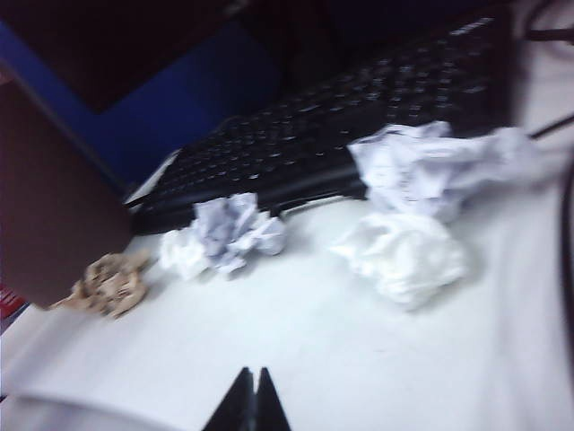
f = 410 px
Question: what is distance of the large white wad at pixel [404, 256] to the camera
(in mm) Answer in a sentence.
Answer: Relative to the camera, the large white wad at pixel [404, 256] sits at a depth of 182 mm.

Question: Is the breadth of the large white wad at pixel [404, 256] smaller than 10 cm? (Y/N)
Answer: Y.

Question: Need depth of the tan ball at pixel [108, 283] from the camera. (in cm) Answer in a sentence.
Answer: In camera coordinates, the tan ball at pixel [108, 283] has a depth of 36.7 cm.

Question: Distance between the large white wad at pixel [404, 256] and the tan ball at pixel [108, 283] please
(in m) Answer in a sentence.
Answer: Measured point to point, the large white wad at pixel [404, 256] and the tan ball at pixel [108, 283] are 0.287 m apart.

